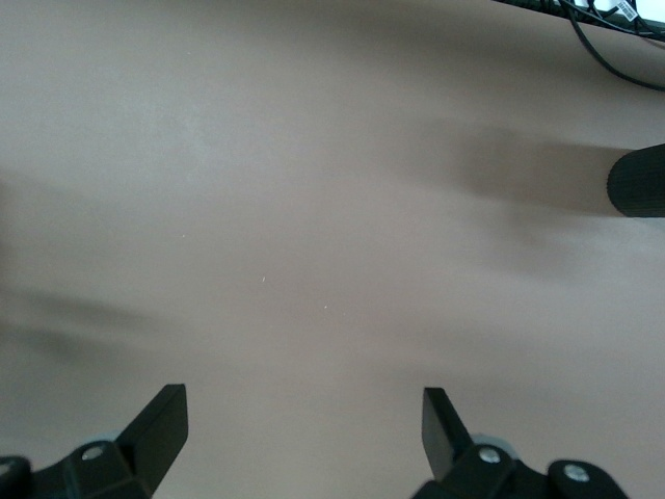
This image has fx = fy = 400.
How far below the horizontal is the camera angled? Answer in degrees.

85°

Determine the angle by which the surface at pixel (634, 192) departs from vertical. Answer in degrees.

10°

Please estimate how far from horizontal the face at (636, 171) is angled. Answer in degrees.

81°

